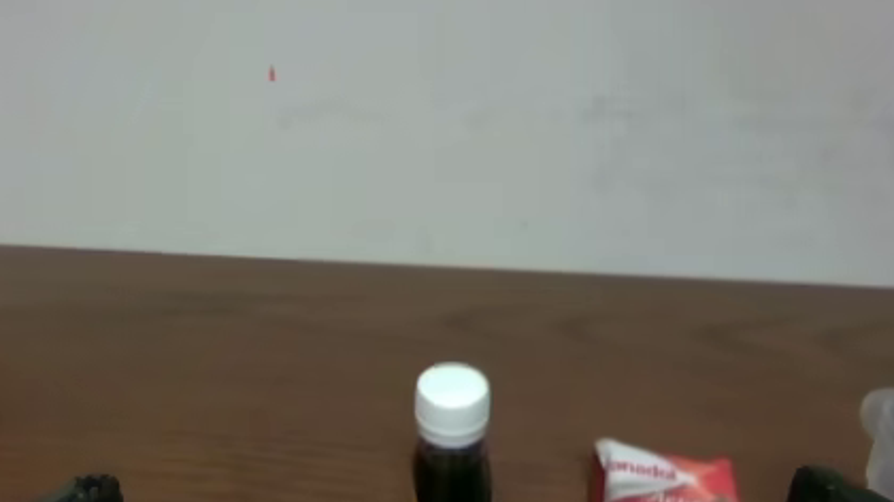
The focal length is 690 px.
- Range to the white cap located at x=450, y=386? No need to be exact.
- 11 in
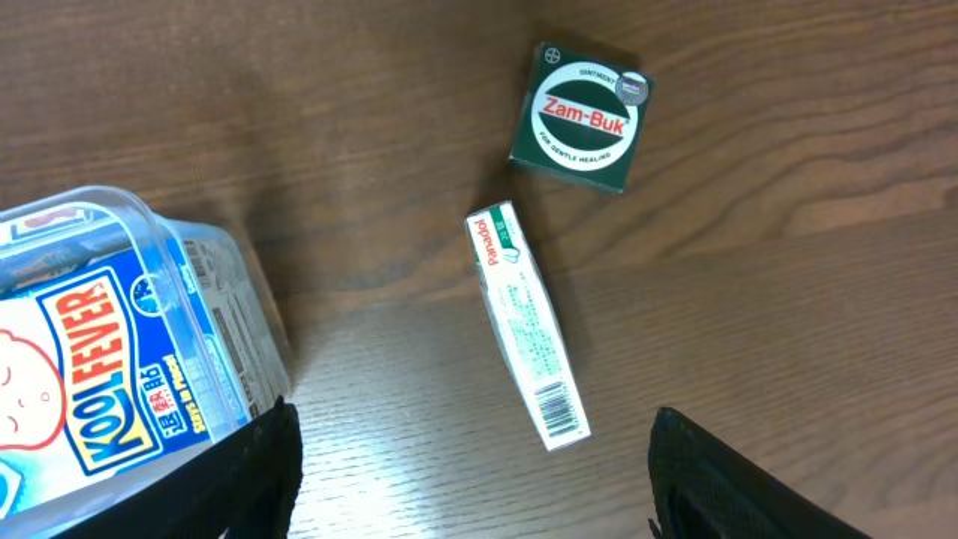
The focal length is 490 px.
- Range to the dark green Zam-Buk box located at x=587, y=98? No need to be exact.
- 10 in
